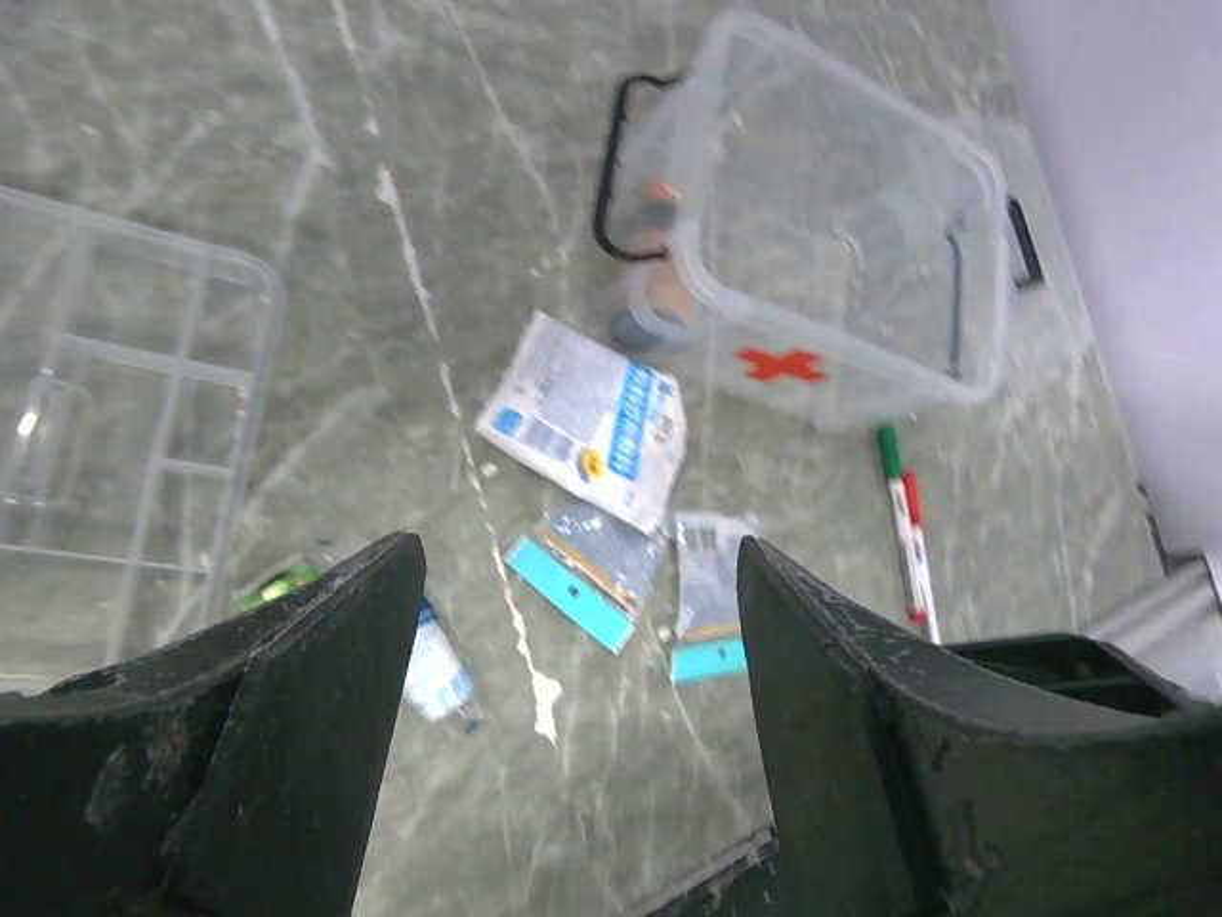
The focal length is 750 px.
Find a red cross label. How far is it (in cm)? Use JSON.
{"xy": [799, 363], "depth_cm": 42.0}
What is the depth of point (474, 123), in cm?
43.8
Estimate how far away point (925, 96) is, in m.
0.626
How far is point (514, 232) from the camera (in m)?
0.439
